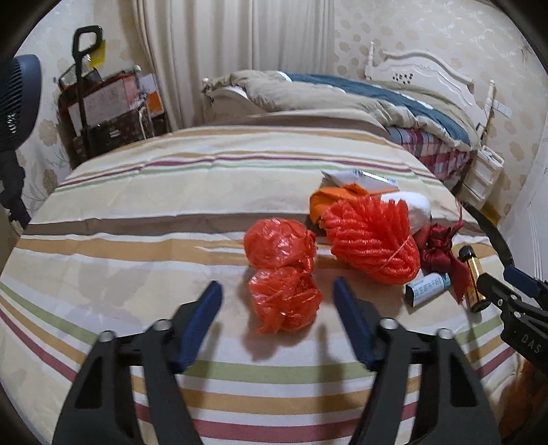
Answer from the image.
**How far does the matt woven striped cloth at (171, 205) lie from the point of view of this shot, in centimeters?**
21.2 centimeters, roughly.

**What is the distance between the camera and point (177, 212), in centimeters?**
Roughly 20.5 centimeters from the viewpoint.

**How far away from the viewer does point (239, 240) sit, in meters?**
Approximately 0.180 meters.

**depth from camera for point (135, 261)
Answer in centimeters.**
It's roughly 15.8 centimeters from the lens.

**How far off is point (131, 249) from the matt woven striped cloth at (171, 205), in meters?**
About 0.068 meters, straight-line.

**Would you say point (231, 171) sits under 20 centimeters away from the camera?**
no

